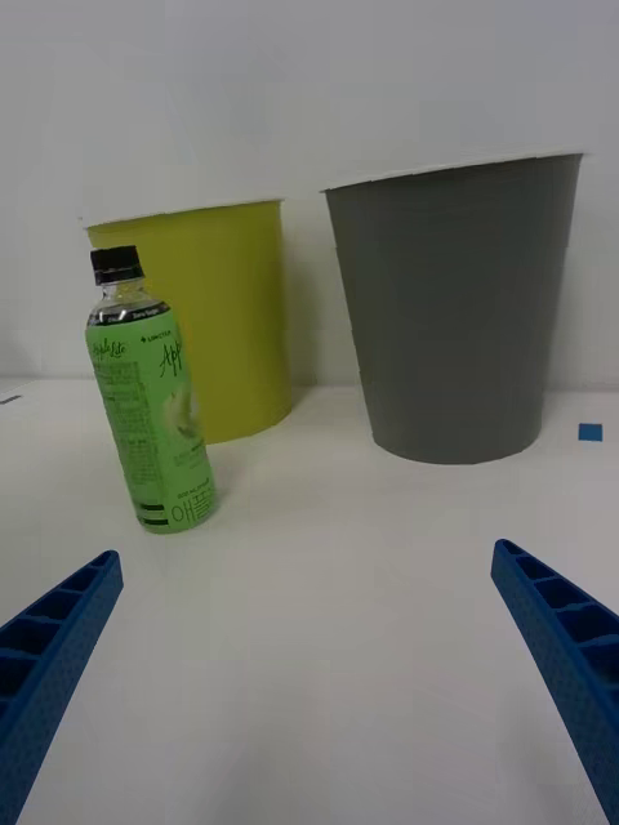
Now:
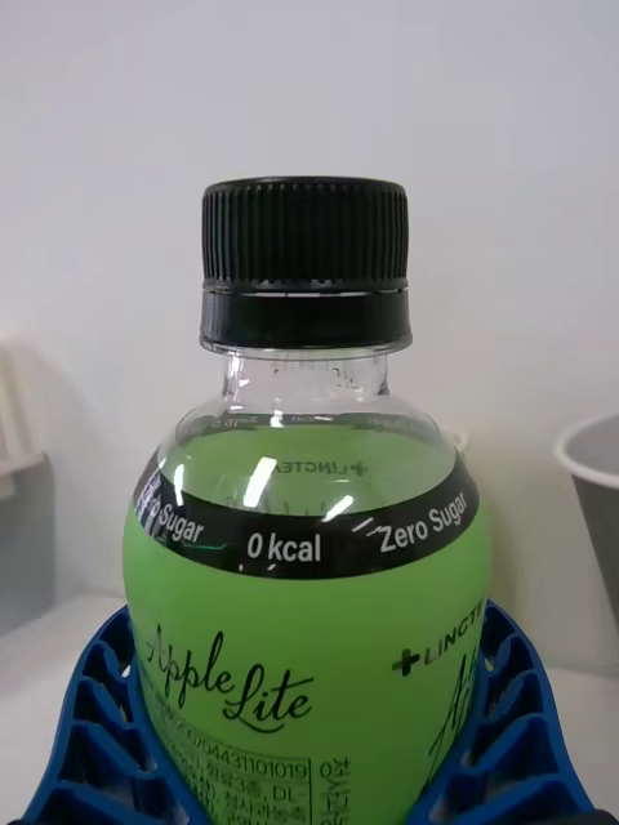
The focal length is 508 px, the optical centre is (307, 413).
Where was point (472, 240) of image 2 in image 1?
[302, 47]
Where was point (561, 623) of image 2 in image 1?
[344, 353]
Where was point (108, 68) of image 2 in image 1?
out of view
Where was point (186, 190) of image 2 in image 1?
out of view
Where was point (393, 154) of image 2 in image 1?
out of view
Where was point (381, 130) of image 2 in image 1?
out of view
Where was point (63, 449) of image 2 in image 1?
out of view
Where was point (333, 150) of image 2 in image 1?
out of view
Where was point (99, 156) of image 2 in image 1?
out of view
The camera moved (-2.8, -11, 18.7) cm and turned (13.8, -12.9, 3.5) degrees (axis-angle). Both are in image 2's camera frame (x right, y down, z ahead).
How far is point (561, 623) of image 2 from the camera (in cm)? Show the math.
In image 1: (344, 353)
Lens distortion: small
Without the rotation = (344, 353) rotated by (-13.8, 12.9, -3.5) degrees = (463, 471)
Parallax in y = 471 − 623 = -152 px
Pixels from centre = 471 − 413 = 58 px
Depth = (focal length × move down − pixels from centre × move ahead) ÷ parallax = (508 × (-11) − 58 × 18.7) ÷ (-152) = (-5588 − 1084.6) ÷ (-152) = -6672.6 ÷ (-152) = 43.9 cm
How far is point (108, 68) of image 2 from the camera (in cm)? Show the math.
In image 1: out of view, so can't triangulate
Depth ≈ 58.1 cm
